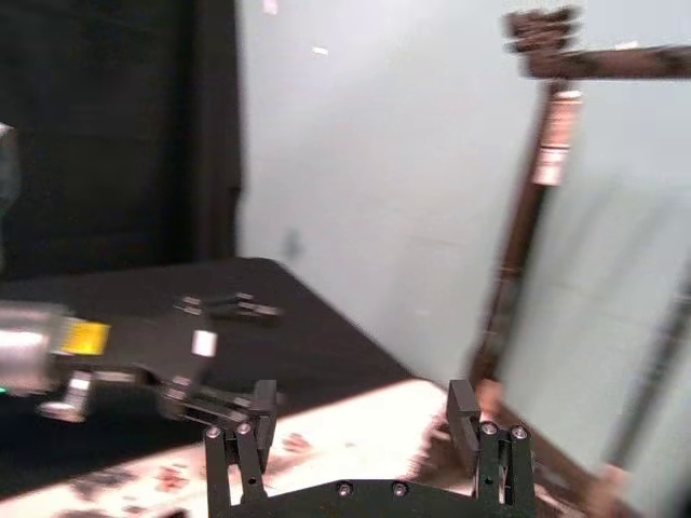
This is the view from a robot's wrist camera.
The range from the camera to pixel column 121, row 53 is 776 mm.
The range from the camera to pixel column 510, row 151 is 408 mm.
The range from the camera to pixel column 86, row 450 is 364 mm.
The range from the camera to pixel column 479, row 35 is 424 mm.
The range from the camera to pixel column 415, row 365 is 540 mm.
